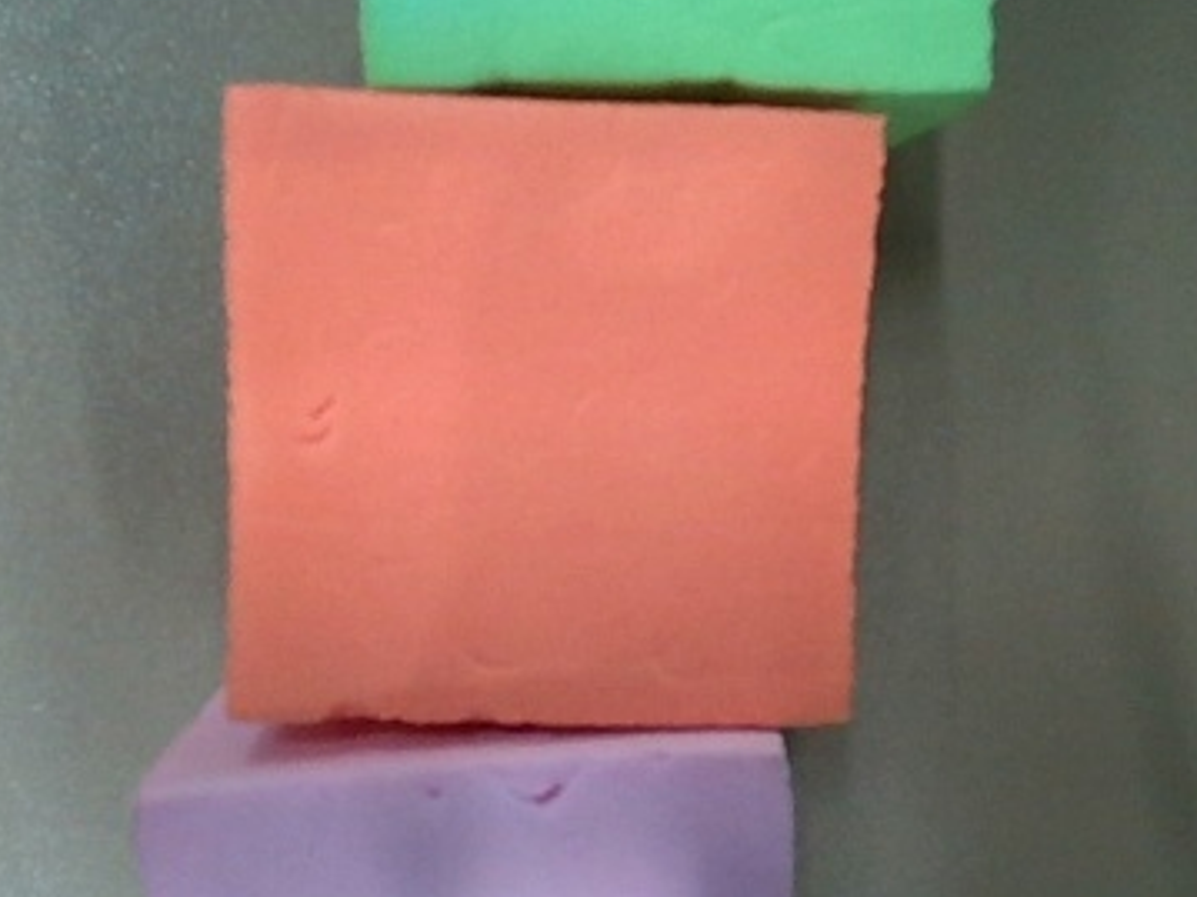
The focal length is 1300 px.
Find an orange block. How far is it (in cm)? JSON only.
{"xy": [548, 335], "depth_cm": 11.9}
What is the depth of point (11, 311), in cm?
16.6
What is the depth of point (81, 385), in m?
0.168
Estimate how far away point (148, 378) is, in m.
0.169
